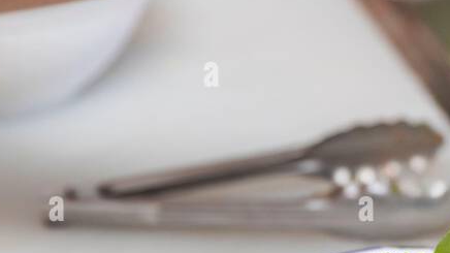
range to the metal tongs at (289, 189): 37 in.
